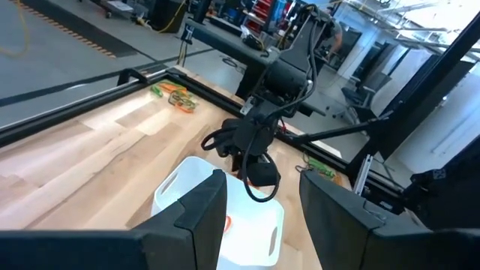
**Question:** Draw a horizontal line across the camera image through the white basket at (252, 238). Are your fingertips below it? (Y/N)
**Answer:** N

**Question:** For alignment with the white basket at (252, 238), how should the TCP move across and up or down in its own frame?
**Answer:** right: 0.8 cm, down: 27.0 cm

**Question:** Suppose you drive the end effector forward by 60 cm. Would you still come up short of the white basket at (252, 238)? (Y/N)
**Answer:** N

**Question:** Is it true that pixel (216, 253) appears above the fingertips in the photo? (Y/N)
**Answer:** N

